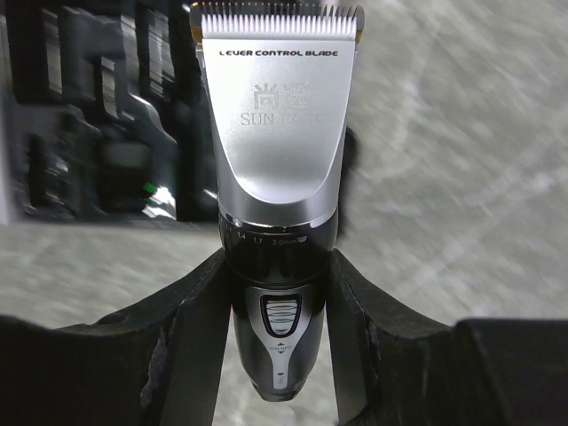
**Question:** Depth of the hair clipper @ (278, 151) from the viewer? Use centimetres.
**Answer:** 9.4 cm

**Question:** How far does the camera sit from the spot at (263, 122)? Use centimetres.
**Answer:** 9.1 cm

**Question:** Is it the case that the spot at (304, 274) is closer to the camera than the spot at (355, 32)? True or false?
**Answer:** False

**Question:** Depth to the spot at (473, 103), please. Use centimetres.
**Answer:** 31.4 cm

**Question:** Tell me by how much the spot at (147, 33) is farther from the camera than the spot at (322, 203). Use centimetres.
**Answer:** 17.0 cm

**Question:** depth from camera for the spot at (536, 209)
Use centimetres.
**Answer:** 33.0 cm

